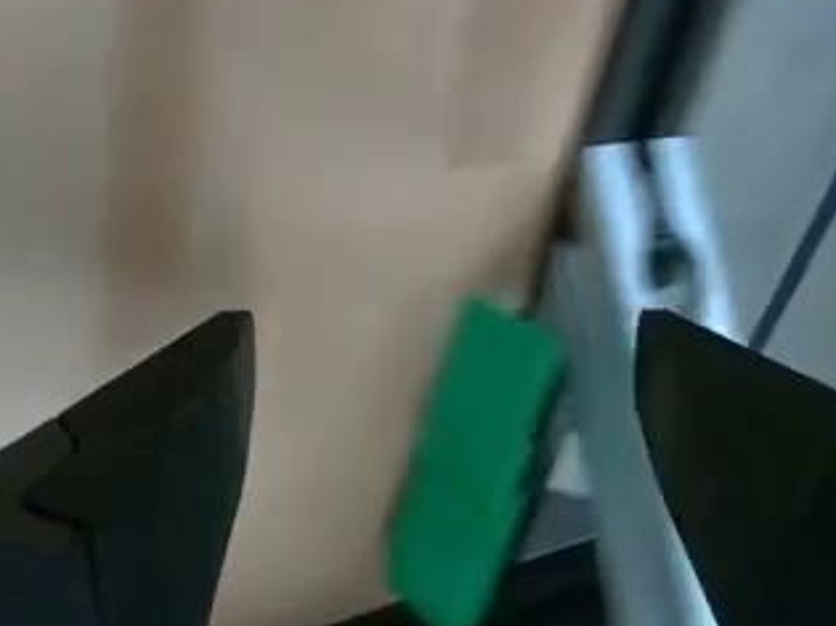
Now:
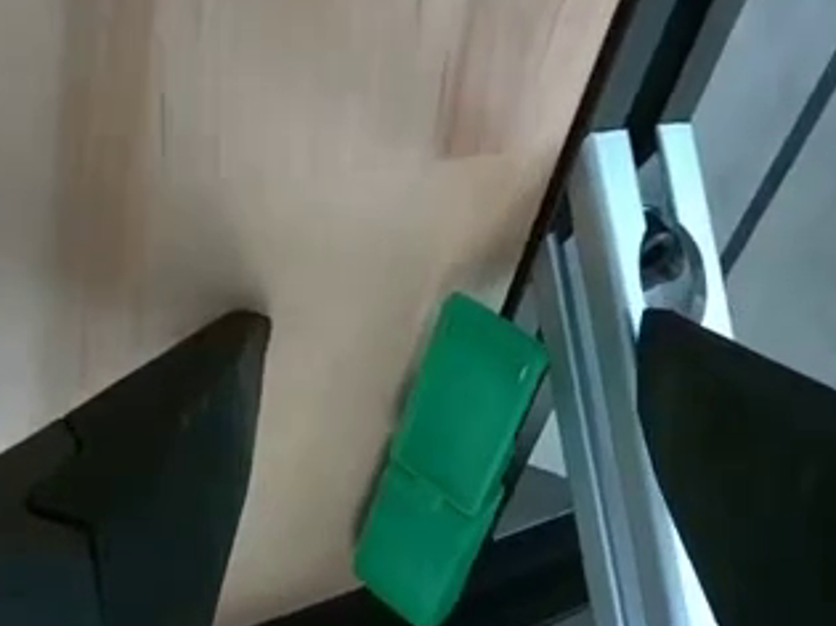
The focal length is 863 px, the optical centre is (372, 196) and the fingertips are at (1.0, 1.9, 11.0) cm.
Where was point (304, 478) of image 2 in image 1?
[328, 480]
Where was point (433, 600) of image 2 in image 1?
[462, 609]
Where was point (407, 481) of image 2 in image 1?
[432, 482]
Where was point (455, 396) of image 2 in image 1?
[473, 397]
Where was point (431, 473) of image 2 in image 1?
[453, 473]
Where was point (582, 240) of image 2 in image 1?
[587, 246]
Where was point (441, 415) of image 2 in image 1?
[461, 415]
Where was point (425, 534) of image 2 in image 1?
[451, 535]
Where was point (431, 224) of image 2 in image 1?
[446, 231]
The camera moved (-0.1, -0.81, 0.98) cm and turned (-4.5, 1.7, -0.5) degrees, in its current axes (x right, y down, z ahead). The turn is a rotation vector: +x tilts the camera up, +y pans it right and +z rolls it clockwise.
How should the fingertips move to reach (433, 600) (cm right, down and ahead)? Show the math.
Same point in image 1: (462, 609)
Lens distortion: small
Corrected for the turn = (462, 609) rotated by (4.5, -1.7, 0.5) degrees = (430, 528)
Parallax in y = 528 - 600 = -72 px
Pixels from centre = 528 - 196 = 332 px
Depth = (focal length * move down - pixels from centre * move ahead) / parallax = (863 * (-0.81) - 332 * 0.98) / (-72) = (-699.03 - 325.36) / (-72) = -1024.39 / (-72) = 14.2 cm
Right of the camera = (x - centre x) * depth / focal length = (433 - 372) * 14.2 / 863 = 1.0 cm
Down from the camera = (y - centre y) * depth / focal length = (600 - 196) * 14.2 / 863 = 6.6 cm
From the fingertips = (right, down, depth) - fingertips = (1.0, 6.6, 14.2) - (1.0, 1.9, 11.0) = (0.0, 4.7, 3.2) cm
Is that point where the fingertips would close? no
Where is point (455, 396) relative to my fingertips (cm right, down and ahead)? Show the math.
Same point in image 1: (473, 397)
Lens distortion: small
Corrected for the turn = (473, 397) rotated by (4.5, -1.7, 0.5) degrees = (444, 327)
Parallax in y = 327 - 396 = -69 px
Pixels from centre = 327 - 196 = 131 px
Depth = (focal length * move down - pixels from centre * move ahead) / parallax = (863 * (-0.81) - 131 * 0.98) / (-69) = (-699.03 - 128.38) / (-69) = -827.41 / (-69) = 12.0 cm
Right of the camera = (x - centre x) * depth / focal length = (455 - 372) * 12.0 / 863 = 1.2 cm
Down from the camera = (y - centre y) * depth / focal length = (396 - 196) * 12.0 / 863 = 2.8 cm
From the fingertips = (right, down, depth) - fingertips = (1.2, 2.8, 12.0) - (1.0, 1.9, 11.0) = (0.2, 0.9, 1.0) cm
Is that point where the fingertips would close? maybe
